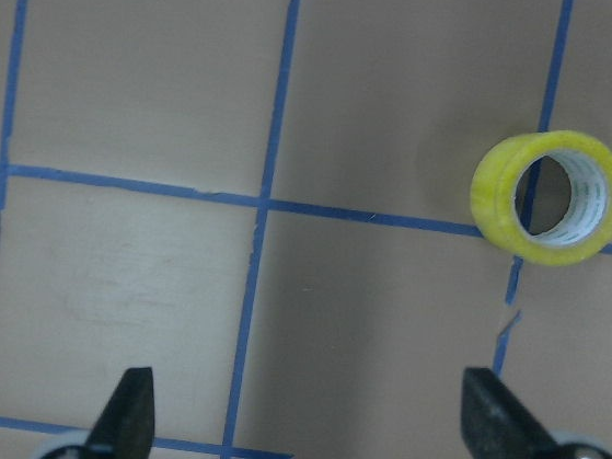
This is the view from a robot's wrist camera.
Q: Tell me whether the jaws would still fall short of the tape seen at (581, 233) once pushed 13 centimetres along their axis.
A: Yes
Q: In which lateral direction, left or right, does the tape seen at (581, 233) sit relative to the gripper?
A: Looks like right.
